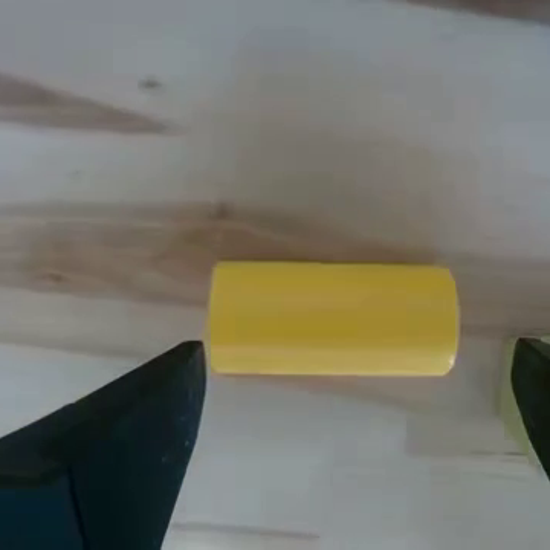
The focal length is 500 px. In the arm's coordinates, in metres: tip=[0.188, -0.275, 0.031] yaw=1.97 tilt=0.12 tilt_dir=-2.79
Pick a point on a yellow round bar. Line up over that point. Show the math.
Yellow round bar: at (332, 320)
Spot straight below the gripper: (358, 349)
Error right in the picture ≈ -0.006 m
Error up in the picture ≈ 0.006 m
Picture right, in the arm's axes = (cos(yaw), sin(yaw)) = (cos(1.97), sin(1.97)) = (-0.389, 0.921)
Picture up, in the arm's axes = (-sin(yaw), cos(yaw)) = (-0.921, -0.389)
Move = error right × picture right + error up × picture up = -0.006 × (-0.389, 0.921) + 0.006 × (-0.921, -0.389) = (-0.003, -0.008) m
Target = tip + move = (0.188, -0.275) + (-0.003, -0.008) = (0.185, -0.283) m
Length of the move = √((-0.003)² + (-0.008)²) = 0.009 m
Lined up before moving (within 0.02 m)? 0.009 < 0.02, so yes
